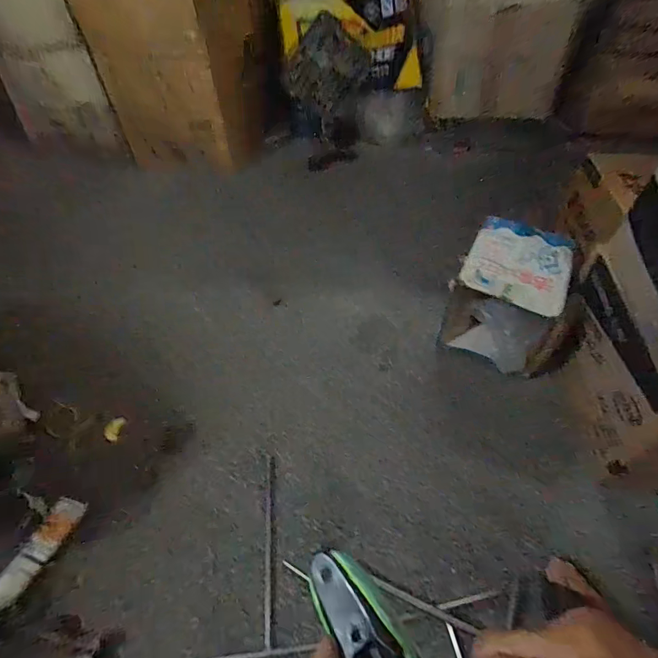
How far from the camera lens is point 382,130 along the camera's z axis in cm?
154.7

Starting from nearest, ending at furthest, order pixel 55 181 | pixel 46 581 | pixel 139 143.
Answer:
1. pixel 46 581
2. pixel 55 181
3. pixel 139 143

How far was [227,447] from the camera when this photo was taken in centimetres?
76.0

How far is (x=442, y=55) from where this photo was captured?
4.572 ft

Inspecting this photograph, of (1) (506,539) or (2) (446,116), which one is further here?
(2) (446,116)

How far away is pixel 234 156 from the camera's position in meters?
1.59

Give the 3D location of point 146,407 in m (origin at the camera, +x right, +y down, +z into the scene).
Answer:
(-0.380, 0.164, 0.814)

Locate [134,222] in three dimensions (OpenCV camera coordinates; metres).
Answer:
(-0.745, -0.408, 1.494)

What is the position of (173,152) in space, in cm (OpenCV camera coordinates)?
(-58.3, -66.1, 146.2)

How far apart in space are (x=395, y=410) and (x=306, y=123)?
119.9 centimetres

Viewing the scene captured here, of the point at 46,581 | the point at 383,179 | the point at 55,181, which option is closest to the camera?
the point at 46,581

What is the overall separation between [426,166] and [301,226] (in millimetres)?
583

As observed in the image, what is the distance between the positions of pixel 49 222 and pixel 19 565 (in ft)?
3.17

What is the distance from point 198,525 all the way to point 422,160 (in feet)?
4.99

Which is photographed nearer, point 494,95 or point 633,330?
point 633,330

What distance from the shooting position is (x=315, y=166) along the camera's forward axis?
1589mm

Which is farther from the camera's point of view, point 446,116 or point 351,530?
point 446,116

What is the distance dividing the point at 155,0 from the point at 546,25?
3.993 ft

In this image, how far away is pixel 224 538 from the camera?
677mm

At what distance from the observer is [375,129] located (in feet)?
5.06

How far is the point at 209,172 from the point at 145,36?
0.46m

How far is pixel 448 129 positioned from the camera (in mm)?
1512

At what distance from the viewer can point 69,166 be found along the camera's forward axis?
1325 mm
